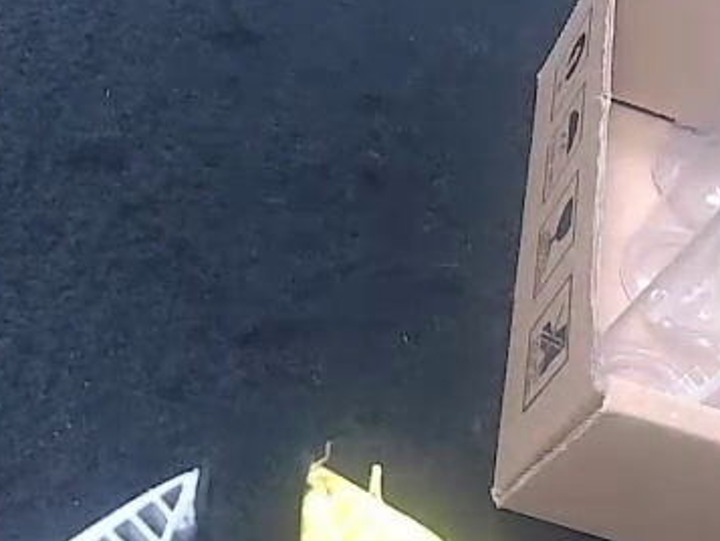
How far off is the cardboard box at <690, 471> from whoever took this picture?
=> The camera is 18.1 centimetres from the cardboard box at <690, 471>.
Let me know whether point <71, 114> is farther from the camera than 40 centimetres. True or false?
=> False
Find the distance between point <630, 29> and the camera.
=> Depth: 27.2 centimetres.
